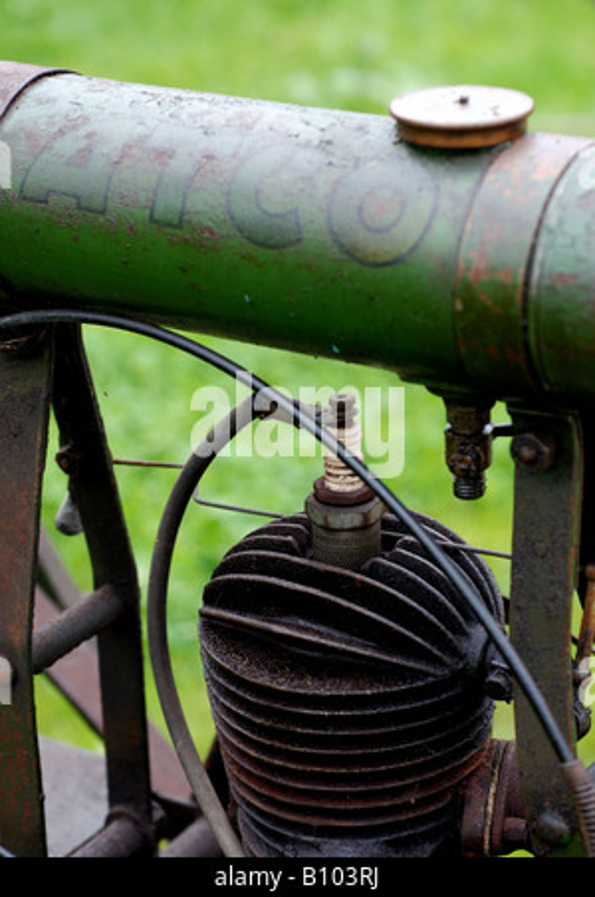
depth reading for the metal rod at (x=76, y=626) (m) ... 0.874
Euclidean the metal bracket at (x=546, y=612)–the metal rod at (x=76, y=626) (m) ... 0.241
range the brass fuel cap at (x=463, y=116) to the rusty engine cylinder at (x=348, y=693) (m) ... 0.212
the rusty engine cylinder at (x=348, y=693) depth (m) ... 0.753
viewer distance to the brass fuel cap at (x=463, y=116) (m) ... 0.689
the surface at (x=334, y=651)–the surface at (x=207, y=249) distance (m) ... 0.156
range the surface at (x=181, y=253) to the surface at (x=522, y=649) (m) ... 0.181
